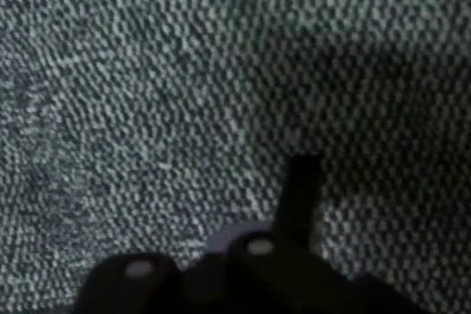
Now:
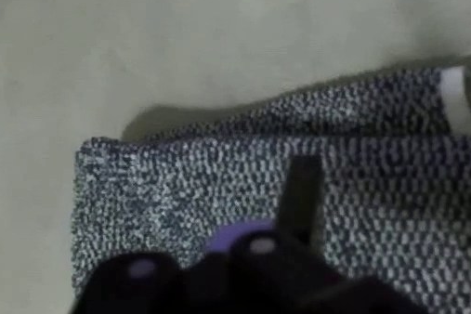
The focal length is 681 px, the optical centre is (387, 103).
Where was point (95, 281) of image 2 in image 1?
on the gripper
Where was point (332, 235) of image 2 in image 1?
[165, 47]
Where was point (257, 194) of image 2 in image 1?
[77, 15]
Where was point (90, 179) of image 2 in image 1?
out of view
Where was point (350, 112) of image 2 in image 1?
out of view
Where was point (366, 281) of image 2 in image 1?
on the gripper
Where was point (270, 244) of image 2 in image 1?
on the gripper
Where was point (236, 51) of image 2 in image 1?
out of view
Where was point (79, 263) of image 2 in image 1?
out of view
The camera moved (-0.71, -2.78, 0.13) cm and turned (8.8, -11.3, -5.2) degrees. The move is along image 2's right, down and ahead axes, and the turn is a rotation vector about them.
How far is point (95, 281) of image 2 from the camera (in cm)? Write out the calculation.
In image 1: it moves with the camera, so can't triangulate
Depth: about 10.5 cm
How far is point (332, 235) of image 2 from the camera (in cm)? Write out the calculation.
In image 1: (165, 47)
Lens distortion: small
Without the rotation = (165, 47) rotated by (-8.8, 11.3, 5.2) degrees = (308, 139)
Shift in y = 139 - 235 = -96 px
Pixels from centre = 139 - 103 = 36 px
Depth = (focal length * move down - pixels from centre * move ahead) / shift = (681 * (-2.78) - 36 * 0.13) / (-96) = (-1893.18 - 4.68) / (-96) = -1897.86 / (-96) = 19.8 cm
